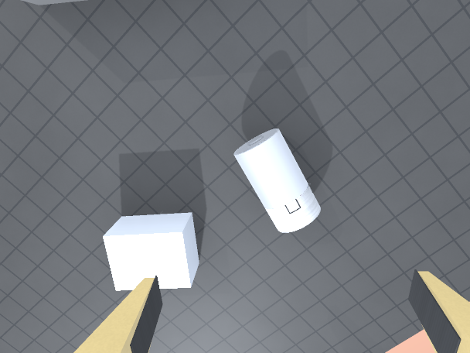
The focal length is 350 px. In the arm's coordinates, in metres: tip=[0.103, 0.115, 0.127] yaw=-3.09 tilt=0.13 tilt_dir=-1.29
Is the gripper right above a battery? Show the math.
Battery: pixel (278, 181)
Going straight down, the gripper lands at: (277, 209)
Offset right in the picture ≈ 0.001 m
Offset up in the picture ≈ 0.019 m
Picture right, in the arm's axes = (cos(yaw), sin(yaw)) = (cos(-3.09), sin(-3.09)) = (-0.999, -0.052)
Picture up, in the arm's axes = (-sin(yaw), cos(yaw)) = (0.052, -0.999)
Move = offset right · picture right + offset up · picture up = 0.001 · (-0.999, -0.052) + 0.019 · (0.052, -0.999) = (0.000, -0.019) m
Target = tip + move = (0.103, 0.115) + (0.000, -0.019) = (0.103, 0.096) m
Distance to move = √(0.000² + (-0.019)²) = 0.019 m
Lined up (within 0.02 m)? 0.019 < 0.02, so yes
